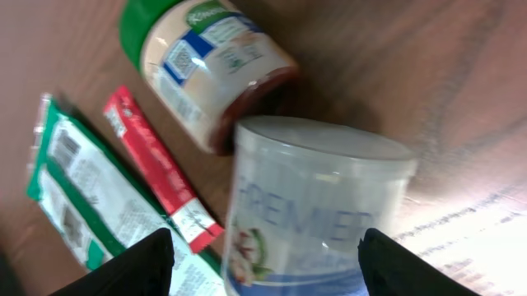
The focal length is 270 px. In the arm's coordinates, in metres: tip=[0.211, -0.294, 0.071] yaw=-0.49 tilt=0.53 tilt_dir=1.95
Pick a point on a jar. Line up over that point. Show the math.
Jar: at (212, 66)
Spot straight below the gripper: (316, 188)
Error right in the image ≈ -0.030 m
Error up in the image ≈ 0.065 m
Image right, in the arm's axes = (cos(yaw), sin(yaw)) = (cos(-0.49), sin(-0.49)) = (0.882, -0.471)
Image up, in the arm's axes = (-sin(yaw), cos(yaw)) = (0.471, 0.882)
Move = error right · image right + error up · image up = -0.030 · (0.882, -0.471) + 0.065 · (0.471, 0.882) = (0.004, 0.071) m
New position = tip + move = (0.211, -0.294) + (0.004, 0.071) = (0.215, -0.223) m
Distance to move = √(0.004² + 0.071²) = 0.071 m
Lined up to begin with (within 0.02 m)? 0.071 ≥ 0.02, so no
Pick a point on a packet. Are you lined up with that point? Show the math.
Packet: at (200, 229)
Spot straight below the gripper: (316, 188)
Error right in the image ≈ -0.087 m
Error up in the image ≈ -0.042 m
Image right, in the arm's axes = (cos(yaw), sin(yaw)) = (cos(-0.49), sin(-0.49)) = (0.882, -0.471)
Image up, in the arm's axes = (-sin(yaw), cos(yaw)) = (0.471, 0.882)
Move = error right · image right + error up · image up = -0.087 · (0.882, -0.471) + (-0.042) · (0.471, 0.882) = (-0.097, 0.004) m
New position = tip + move = (0.211, -0.294) + (-0.097, 0.004) = (0.114, -0.290) m
Distance to move = √((-0.097)² + 0.004²) = 0.097 m
Lined up (within 0.02 m)? 0.097 ≥ 0.02, so no
